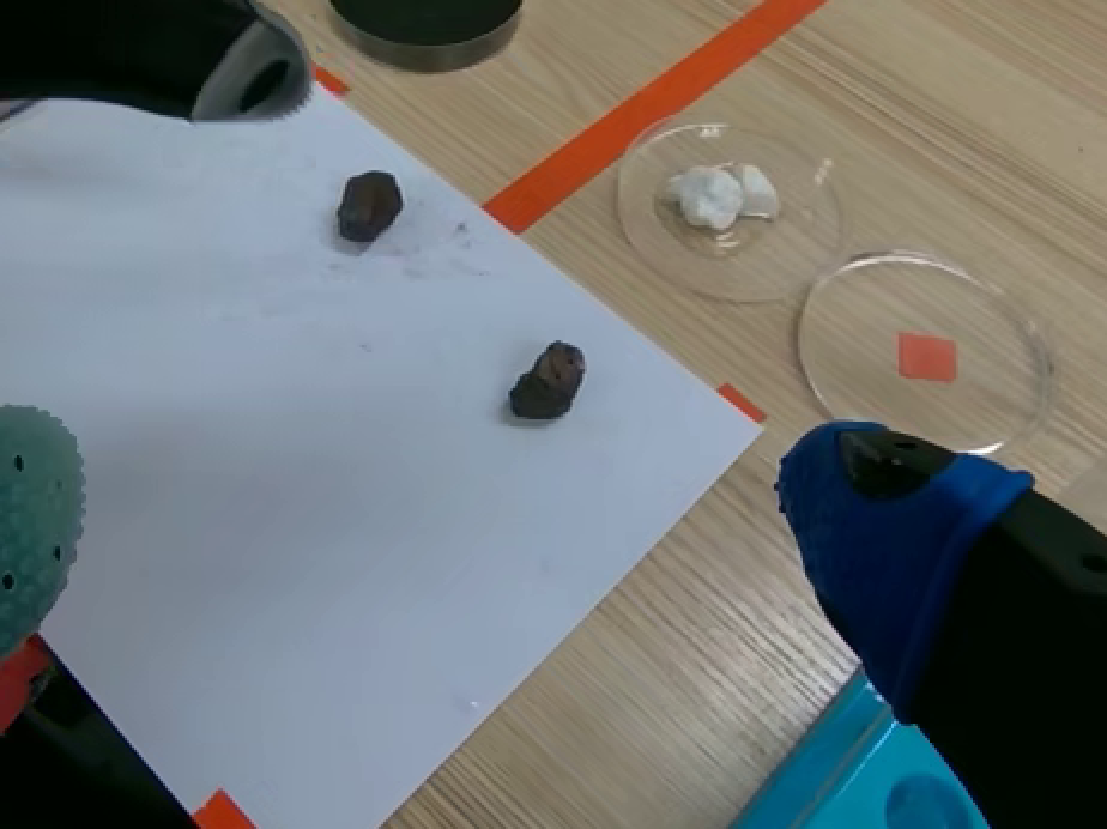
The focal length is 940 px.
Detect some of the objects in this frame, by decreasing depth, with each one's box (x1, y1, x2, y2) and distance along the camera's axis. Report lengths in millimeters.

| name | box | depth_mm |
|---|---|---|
| white chunk | [733, 165, 781, 220] | 364 |
| clear petri dish | [616, 117, 843, 302] | 361 |
| white chunk | [666, 165, 743, 230] | 359 |
| clear petri dish | [796, 252, 1052, 453] | 348 |
| red square piece | [899, 333, 958, 383] | 346 |
| dark brown rock | [338, 173, 403, 244] | 343 |
| dark brown rock | [508, 340, 585, 419] | 309 |

